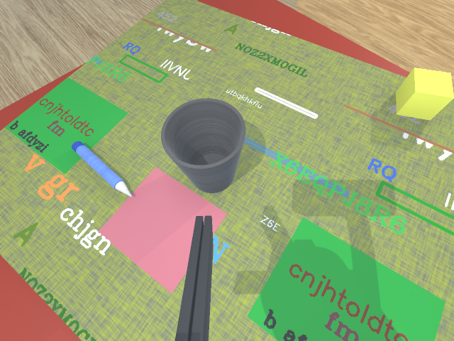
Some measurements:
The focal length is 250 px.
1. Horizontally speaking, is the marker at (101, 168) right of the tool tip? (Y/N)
N.
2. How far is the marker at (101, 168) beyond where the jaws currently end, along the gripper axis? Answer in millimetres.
About 160 millimetres.
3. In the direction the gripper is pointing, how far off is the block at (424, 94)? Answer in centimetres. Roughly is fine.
About 18 centimetres.
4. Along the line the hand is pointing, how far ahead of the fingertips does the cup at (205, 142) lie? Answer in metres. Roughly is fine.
About 0.16 metres.
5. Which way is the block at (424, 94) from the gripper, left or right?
Right.
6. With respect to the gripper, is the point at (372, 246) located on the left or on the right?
Right.
